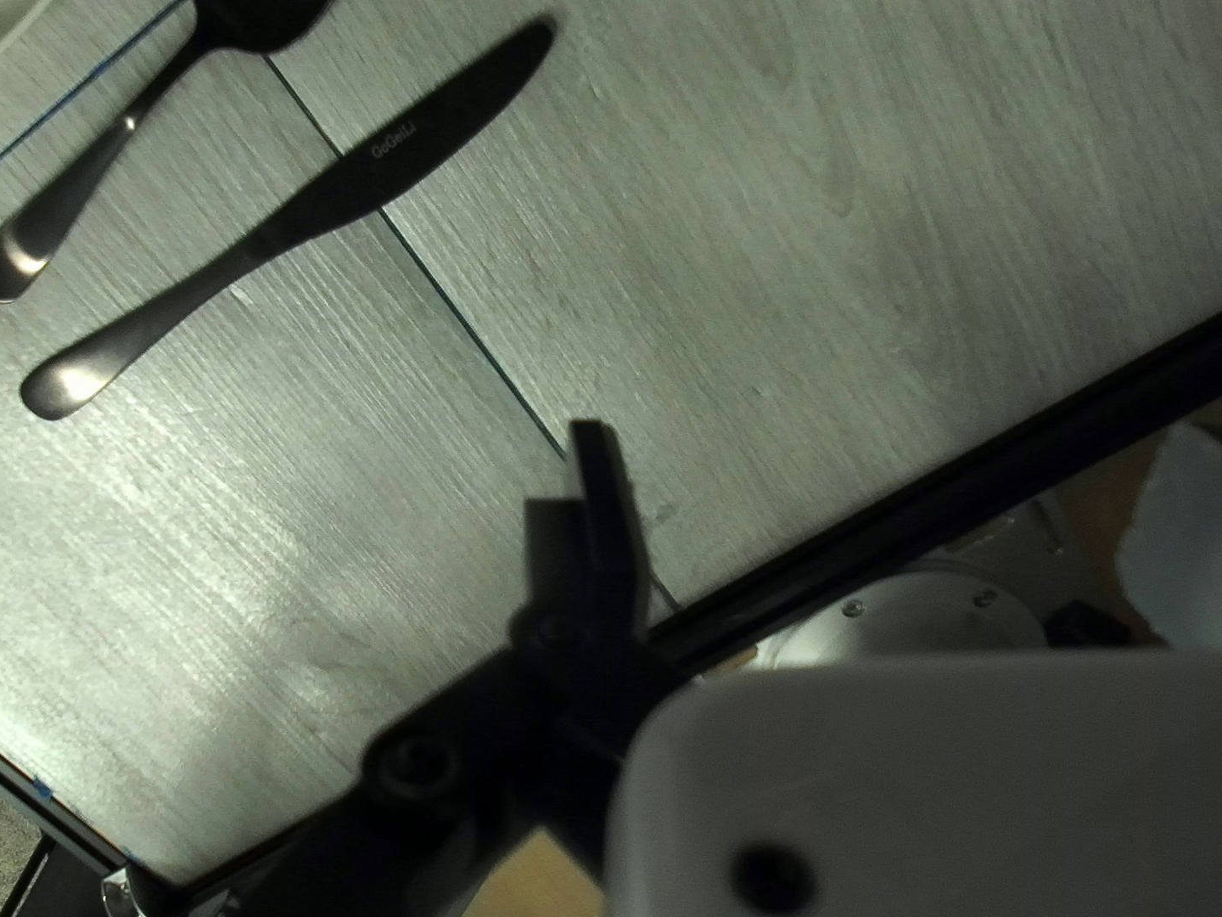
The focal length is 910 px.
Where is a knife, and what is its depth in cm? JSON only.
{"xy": [378, 170], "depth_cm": 32.3}
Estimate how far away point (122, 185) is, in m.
0.324
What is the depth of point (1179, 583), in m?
0.139
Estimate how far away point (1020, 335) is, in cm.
35.3
